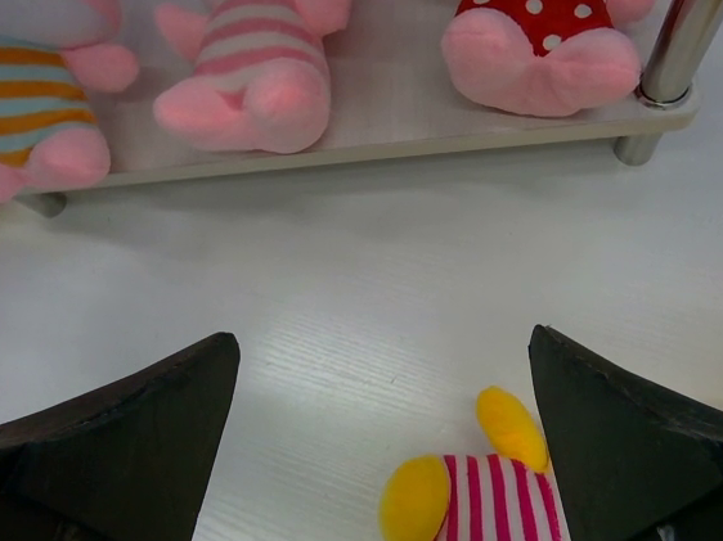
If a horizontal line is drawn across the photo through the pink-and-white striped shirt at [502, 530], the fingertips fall above it.
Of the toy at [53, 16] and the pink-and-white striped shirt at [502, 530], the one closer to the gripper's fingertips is the pink-and-white striped shirt.
